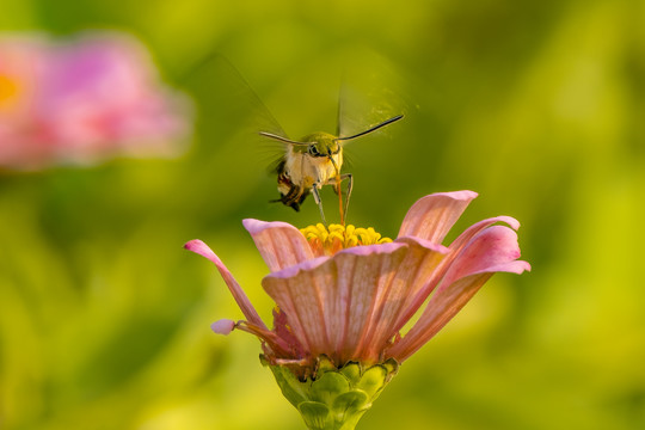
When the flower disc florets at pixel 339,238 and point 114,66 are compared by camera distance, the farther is point 114,66.
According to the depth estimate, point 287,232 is 190 millimetres from the camera.
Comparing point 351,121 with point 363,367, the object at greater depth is point 351,121.
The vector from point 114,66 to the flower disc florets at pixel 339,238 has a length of 121 millimetres.
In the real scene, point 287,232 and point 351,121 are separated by 42 millimetres, point to point.
